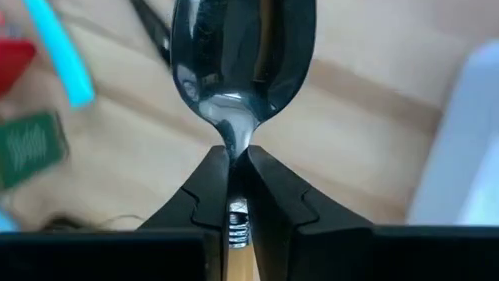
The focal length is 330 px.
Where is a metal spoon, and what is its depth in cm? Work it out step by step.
Pixel: (243, 37)
Edge pixels: (171, 49), (312, 49)
Size in the image = 312 - 171 = 141 px
Physical size ~ 3.9 cm
Distance = focal length * physical size / size in the image = 330 * 3.9 / 141 = 9.1 cm
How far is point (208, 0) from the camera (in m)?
0.085
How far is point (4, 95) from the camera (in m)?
0.253
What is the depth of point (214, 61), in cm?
8.9
